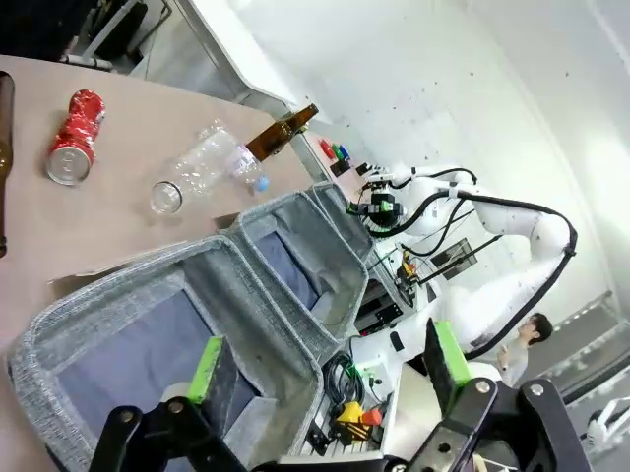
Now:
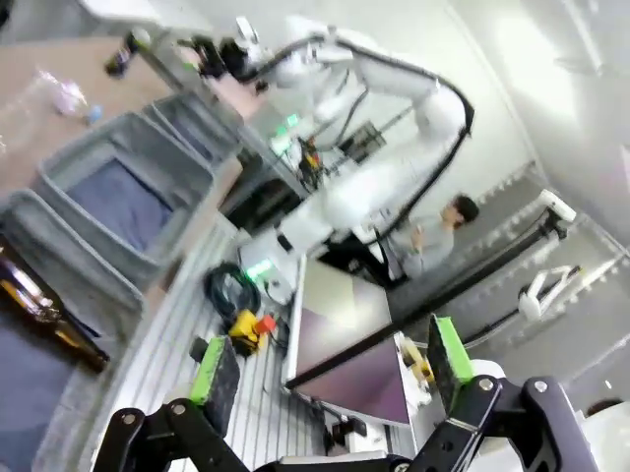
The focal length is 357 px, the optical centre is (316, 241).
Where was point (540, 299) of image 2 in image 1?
[609, 426]
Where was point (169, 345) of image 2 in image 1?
hidden
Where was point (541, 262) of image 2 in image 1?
[607, 392]
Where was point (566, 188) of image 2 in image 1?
out of view
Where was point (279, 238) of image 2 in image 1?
[391, 336]
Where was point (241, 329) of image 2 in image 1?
[349, 418]
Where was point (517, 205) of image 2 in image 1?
[590, 336]
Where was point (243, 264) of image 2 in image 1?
[354, 356]
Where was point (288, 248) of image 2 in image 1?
[399, 347]
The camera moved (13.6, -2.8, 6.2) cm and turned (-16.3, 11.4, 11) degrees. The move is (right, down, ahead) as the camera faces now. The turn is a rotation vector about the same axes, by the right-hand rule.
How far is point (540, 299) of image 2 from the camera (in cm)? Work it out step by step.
Same point in image 1: (609, 426)
Lens distortion: too large to triangulate
Depth ≈ 125.9 cm
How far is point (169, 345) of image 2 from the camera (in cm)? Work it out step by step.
Same point in image 1: hidden, so can't triangulate
Depth ≈ 63.1 cm
